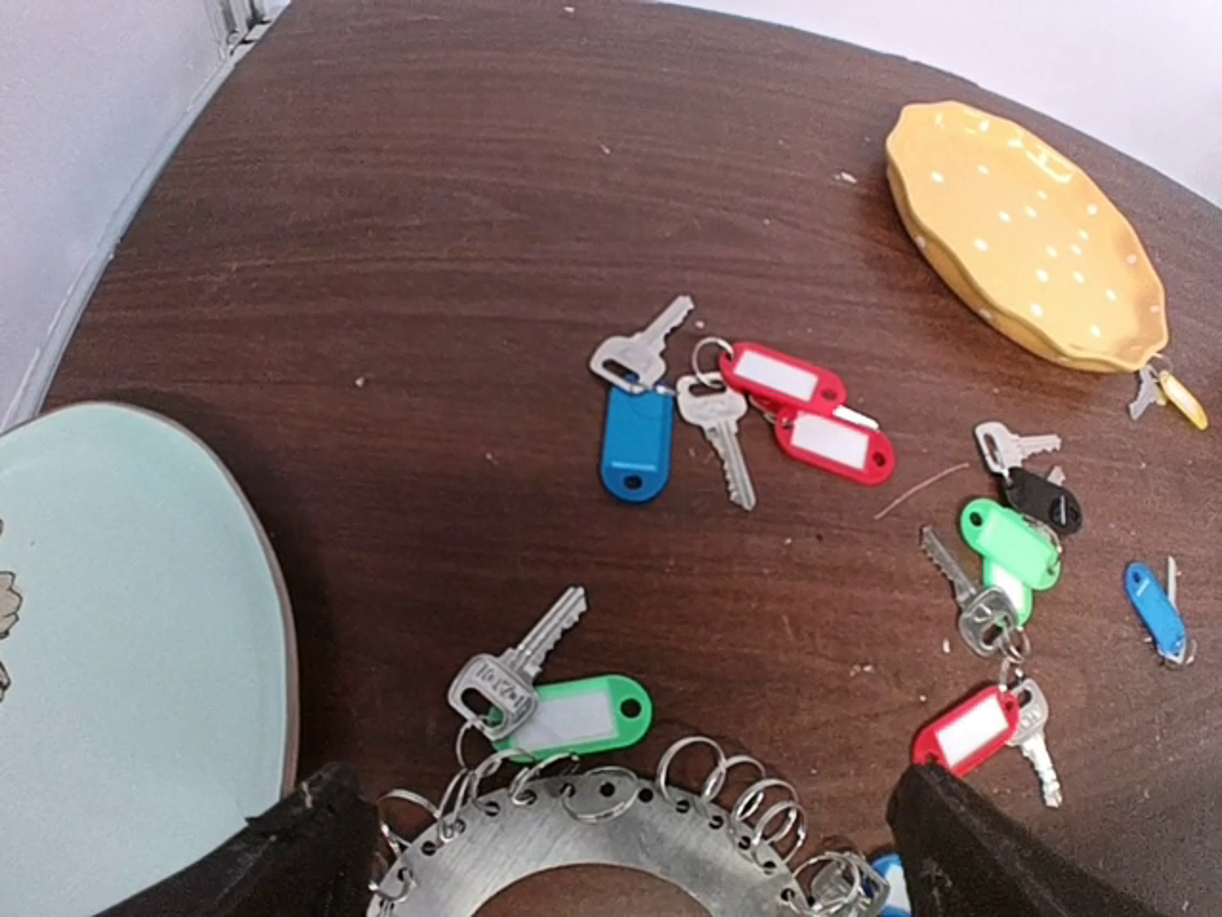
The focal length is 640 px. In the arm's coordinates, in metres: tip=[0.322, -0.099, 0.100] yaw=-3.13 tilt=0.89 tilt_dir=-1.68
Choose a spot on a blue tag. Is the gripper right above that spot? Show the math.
Blue tag: pixel (638, 430)
Going straight down, the gripper lands at: (592, 787)
Offset right in the image ≈ 0.012 m
Offset up in the image ≈ 0.116 m
Image right, in the arm's axes = (cos(yaw), sin(yaw)) = (cos(-3.13), sin(-3.13)) = (-1.000, -0.012)
Image up, in the arm's axes = (-sin(yaw), cos(yaw)) = (0.012, -1.000)
Move = offset right * image right + offset up * image up = 0.012 * (-1.000, -0.012) + 0.116 * (0.012, -1.000) = (-0.011, -0.116) m
New position = tip + move = (0.322, -0.099) + (-0.011, -0.116) = (0.311, -0.215) m
Distance to move = sqrt((-0.011)^2 + (-0.116)^2) = 0.117 m
Lined up (within 0.02 m)? 0.117 >= 0.02, so no
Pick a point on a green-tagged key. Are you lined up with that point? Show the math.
Green-tagged key: pixel (592, 715)
Going straight down, the gripper lands at: (592, 787)
Offset right in the image ≈ -0.001 m
Offset up in the image ≈ 0.022 m
Image right, in the arm's axes = (cos(yaw), sin(yaw)) = (cos(-3.13), sin(-3.13)) = (-1.000, -0.012)
Image up, in the arm's axes = (-sin(yaw), cos(yaw)) = (0.012, -1.000)
Move = offset right * image right + offset up * image up = -0.001 * (-1.000, -0.012) + 0.022 * (0.012, -1.000) = (0.001, -0.022) m
New position = tip + move = (0.322, -0.099) + (0.001, -0.022) = (0.323, -0.121) m
Distance to move = sqrt(0.001^2 + (-0.022)^2) = 0.022 m
Lined up (within 0.02 m)? 0.022 >= 0.02, so no
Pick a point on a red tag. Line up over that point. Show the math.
Red tag: pixel (974, 730)
Going straight down, the gripper lands at: (592, 787)
Offset right in the image ≈ 0.133 m
Offset up in the image ≈ 0.010 m
Image right, in the arm's axes = (cos(yaw), sin(yaw)) = (cos(-3.13), sin(-3.13)) = (-1.000, -0.012)
Image up, in the arm's axes = (-sin(yaw), cos(yaw)) = (0.012, -1.000)
Move = offset right * image right + offset up * image up = 0.133 * (-1.000, -0.012) + 0.010 * (0.012, -1.000) = (-0.133, -0.012) m
New position = tip + move = (0.322, -0.099) + (-0.133, -0.012) = (0.189, -0.111) m
Distance to move = sqrt((-0.133)^2 + (-0.012)^2) = 0.134 m
Already lined up (within 0.02 m)? 0.134 >= 0.02, so no
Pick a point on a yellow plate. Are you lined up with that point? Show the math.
Yellow plate: pixel (1016, 228)
Going straight down, the gripper lands at: (592, 787)
Offset right in the image ≈ 0.225 m
Offset up in the image ≈ 0.262 m
Image right, in the arm's axes = (cos(yaw), sin(yaw)) = (cos(-3.13), sin(-3.13)) = (-1.000, -0.012)
Image up, in the arm's axes = (-sin(yaw), cos(yaw)) = (0.012, -1.000)
Move = offset right * image right + offset up * image up = 0.225 * (-1.000, -0.012) + 0.262 * (0.012, -1.000) = (-0.222, -0.265) m
New position = tip + move = (0.322, -0.099) + (-0.222, -0.265) = (0.100, -0.364) m
Distance to move = sqrt((-0.222)^2 + (-0.265)^2) = 0.346 m
Lined up (within 0.02 m)? 0.346 >= 0.02, so no
